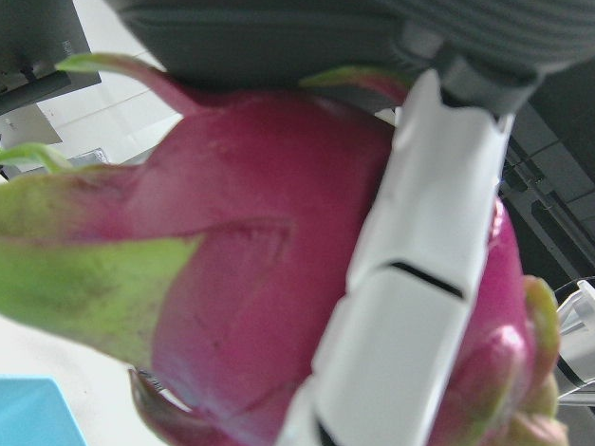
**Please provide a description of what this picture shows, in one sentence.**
The picture shows a close view of a dragon fruit beside a white gripper finger, with a white surface and part of a bright blue object behind it.

**How far back from the lens is pixel (284, 253)? [centimeters]**
roughly 9.2 centimeters

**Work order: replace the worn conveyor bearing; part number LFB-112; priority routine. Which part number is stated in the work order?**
The part number stated in the work order is LFB-112.

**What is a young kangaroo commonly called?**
A young kangaroo is commonly called a joey.

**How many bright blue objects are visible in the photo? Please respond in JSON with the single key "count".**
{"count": 1}

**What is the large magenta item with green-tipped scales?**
A dragon fruit.

